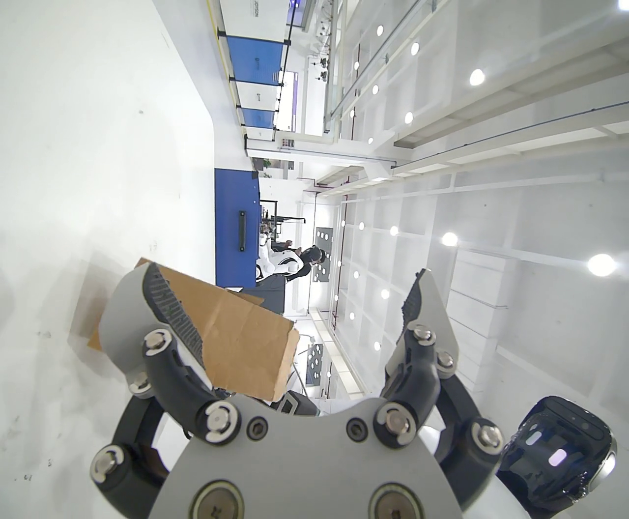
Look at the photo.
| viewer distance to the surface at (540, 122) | 301.1 cm |
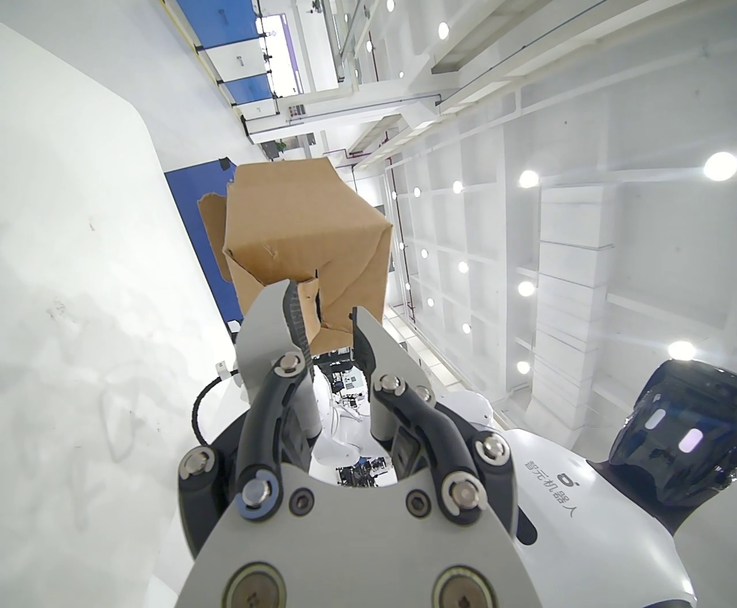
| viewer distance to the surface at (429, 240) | 647.8 cm |
